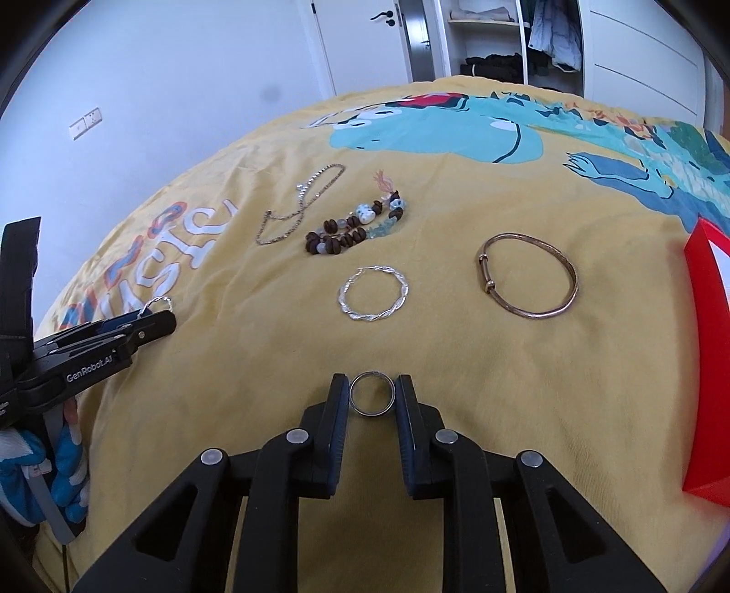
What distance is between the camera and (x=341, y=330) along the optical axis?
15.0 centimetres

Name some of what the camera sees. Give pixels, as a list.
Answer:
- plain silver band ring [372, 394]
- beaded bracelet [353, 227]

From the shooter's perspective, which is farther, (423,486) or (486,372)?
(486,372)

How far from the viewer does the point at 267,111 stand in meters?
1.462

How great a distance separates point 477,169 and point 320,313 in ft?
0.666

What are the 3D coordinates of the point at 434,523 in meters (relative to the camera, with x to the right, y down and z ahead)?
(0.024, 0.080, 0.082)

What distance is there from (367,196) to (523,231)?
13.0 centimetres

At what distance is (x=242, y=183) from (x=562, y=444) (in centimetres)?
40.5

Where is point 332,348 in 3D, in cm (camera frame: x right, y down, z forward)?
(-2.0, 1.9, 14.3)

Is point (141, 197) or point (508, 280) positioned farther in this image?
point (141, 197)

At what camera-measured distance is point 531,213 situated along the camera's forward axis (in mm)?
183

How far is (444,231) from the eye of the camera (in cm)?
18.4

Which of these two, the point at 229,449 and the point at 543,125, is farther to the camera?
the point at 543,125

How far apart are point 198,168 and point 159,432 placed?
664 mm

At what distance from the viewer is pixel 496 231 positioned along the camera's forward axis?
0.585 ft

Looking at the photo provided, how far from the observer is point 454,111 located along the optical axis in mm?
401

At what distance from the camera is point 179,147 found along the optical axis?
1.094 meters

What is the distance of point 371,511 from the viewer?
89mm
